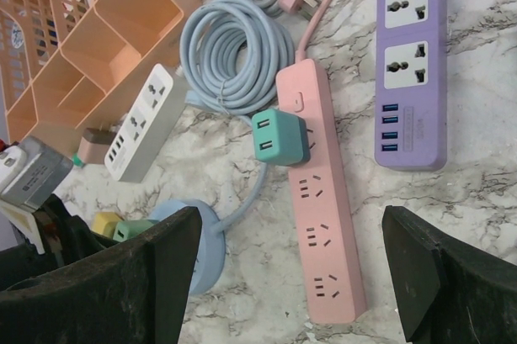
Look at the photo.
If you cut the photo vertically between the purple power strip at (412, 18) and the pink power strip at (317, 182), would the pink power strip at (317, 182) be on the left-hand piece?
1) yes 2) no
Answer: 1
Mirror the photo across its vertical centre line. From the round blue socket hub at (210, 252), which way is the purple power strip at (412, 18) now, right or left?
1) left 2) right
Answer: 1
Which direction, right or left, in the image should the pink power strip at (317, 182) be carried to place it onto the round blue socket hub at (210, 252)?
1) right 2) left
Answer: 2
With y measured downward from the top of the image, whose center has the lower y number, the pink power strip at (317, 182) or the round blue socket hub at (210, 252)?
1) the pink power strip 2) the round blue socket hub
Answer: 1
